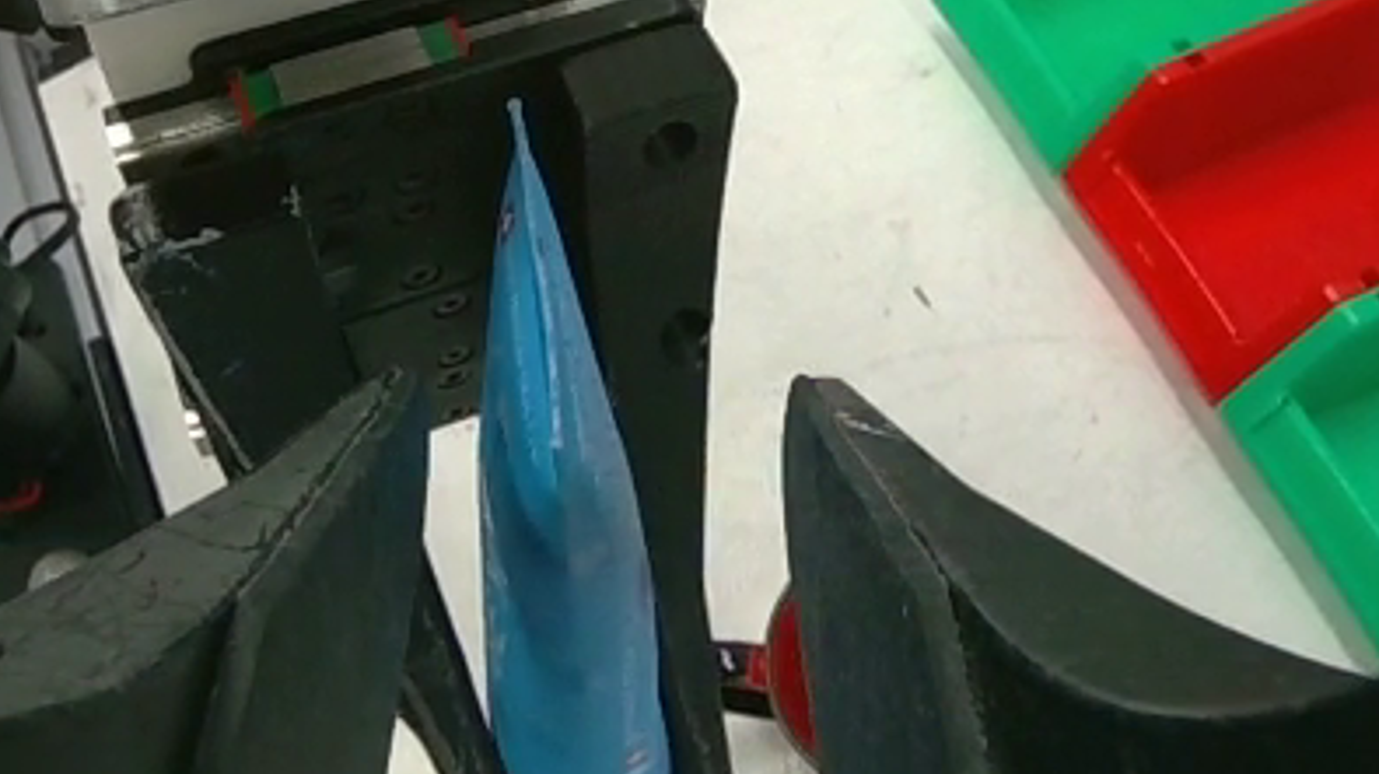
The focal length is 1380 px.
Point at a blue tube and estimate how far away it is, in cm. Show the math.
Position in the image: (575, 709)
Edge pixels: (485, 516), (635, 501)
Size in pixels = sqrt((635 - 485)**2 + (516 - 501)**2) = 151 px
Physical size ~ 2.0 cm
Depth = focal length * physical size / size in pixels = 1380 * 2.0 / 151 = 18.3 cm
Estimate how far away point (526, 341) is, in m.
0.172
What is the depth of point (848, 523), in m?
0.105
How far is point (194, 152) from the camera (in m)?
0.167
